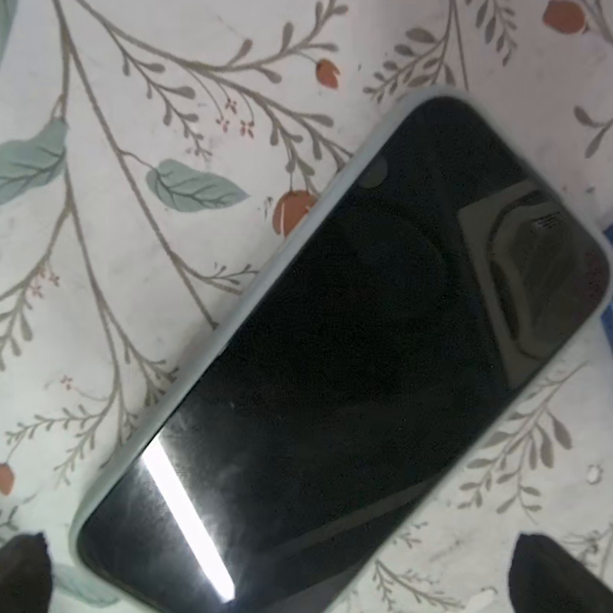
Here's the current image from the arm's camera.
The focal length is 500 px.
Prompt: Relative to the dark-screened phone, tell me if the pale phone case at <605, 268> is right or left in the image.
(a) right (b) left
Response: (a)

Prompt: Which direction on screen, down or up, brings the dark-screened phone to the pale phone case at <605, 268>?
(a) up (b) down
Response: (a)

